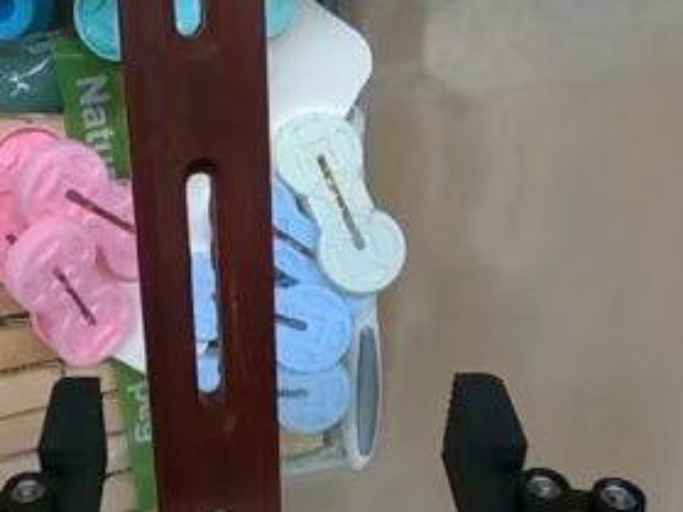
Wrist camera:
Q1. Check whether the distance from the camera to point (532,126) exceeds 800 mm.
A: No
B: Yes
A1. A: No

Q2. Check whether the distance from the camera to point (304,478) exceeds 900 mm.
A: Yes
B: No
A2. B: No

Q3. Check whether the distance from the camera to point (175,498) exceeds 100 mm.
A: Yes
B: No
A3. A: Yes

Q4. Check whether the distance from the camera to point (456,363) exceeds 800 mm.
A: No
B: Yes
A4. A: No

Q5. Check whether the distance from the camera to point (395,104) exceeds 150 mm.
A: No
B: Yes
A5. B: Yes

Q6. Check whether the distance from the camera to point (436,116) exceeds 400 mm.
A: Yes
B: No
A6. B: No

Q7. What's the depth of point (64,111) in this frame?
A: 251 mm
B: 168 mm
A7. A: 251 mm

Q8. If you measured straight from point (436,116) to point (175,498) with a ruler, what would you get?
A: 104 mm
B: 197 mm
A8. B: 197 mm

